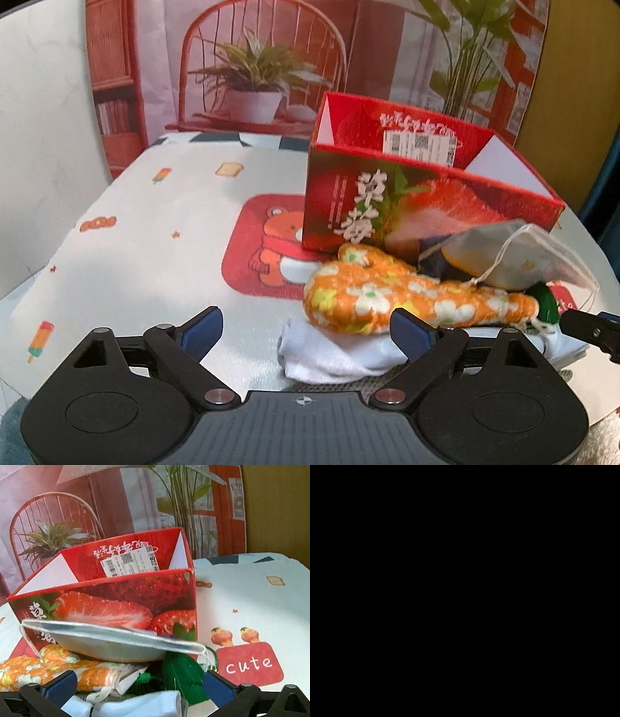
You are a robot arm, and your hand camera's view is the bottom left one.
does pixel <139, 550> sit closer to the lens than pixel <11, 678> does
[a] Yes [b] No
[b]

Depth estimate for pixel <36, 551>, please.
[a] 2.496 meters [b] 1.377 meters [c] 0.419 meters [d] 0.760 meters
[d]

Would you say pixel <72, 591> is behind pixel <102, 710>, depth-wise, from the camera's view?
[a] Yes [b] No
[a]

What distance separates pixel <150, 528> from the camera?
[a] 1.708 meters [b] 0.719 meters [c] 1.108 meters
[b]

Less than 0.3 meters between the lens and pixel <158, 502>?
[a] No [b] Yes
[a]

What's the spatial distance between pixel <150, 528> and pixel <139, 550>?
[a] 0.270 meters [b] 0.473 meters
[a]

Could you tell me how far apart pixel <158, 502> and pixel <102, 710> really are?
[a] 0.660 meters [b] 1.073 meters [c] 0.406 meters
[a]

